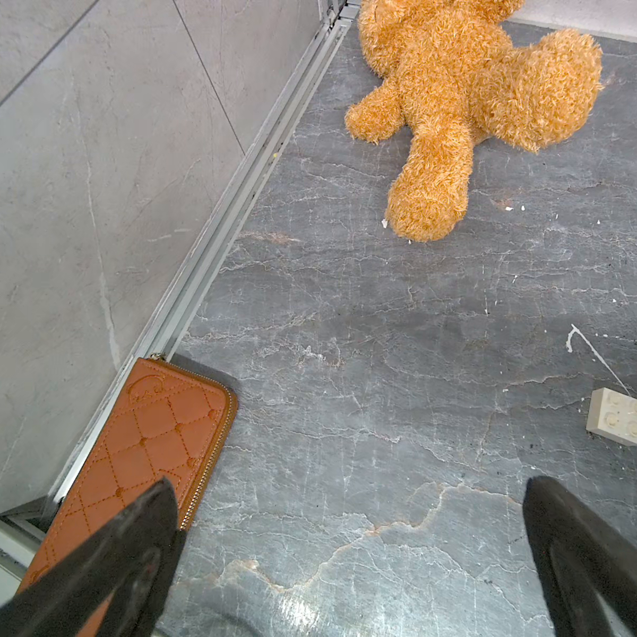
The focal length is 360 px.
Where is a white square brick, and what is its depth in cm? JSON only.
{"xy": [615, 410], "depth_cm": 27.7}
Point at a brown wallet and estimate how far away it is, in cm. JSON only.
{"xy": [172, 414], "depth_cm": 29.6}
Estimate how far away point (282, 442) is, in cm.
31.0
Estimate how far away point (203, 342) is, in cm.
34.9
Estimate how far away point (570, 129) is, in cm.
25.9
